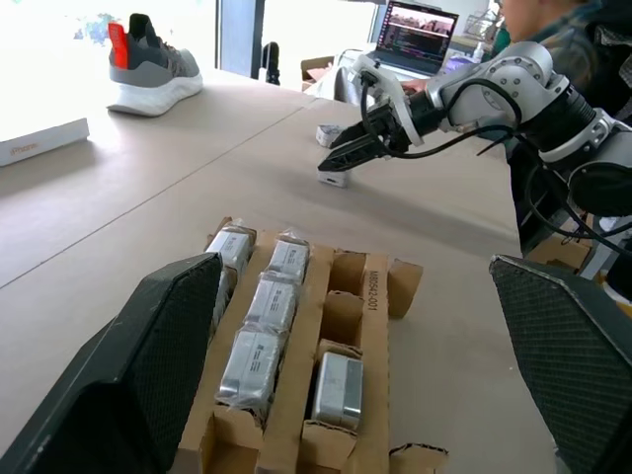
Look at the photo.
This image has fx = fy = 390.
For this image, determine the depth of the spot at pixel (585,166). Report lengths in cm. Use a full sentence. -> The spot at pixel (585,166) appears at a camera distance of 36.8 cm.
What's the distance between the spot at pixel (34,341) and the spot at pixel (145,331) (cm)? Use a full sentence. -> As the crow flies, the spot at pixel (34,341) to the spot at pixel (145,331) is 23.7 cm.
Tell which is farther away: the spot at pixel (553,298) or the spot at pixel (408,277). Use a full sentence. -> When the spot at pixel (553,298) and the spot at pixel (408,277) are compared by camera distance, the farther is the spot at pixel (408,277).
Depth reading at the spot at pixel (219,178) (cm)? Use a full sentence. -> The spot at pixel (219,178) appears at a camera distance of 45.7 cm.
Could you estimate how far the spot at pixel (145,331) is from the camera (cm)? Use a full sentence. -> Relative to the camera, the spot at pixel (145,331) sits at a depth of 6.3 cm.
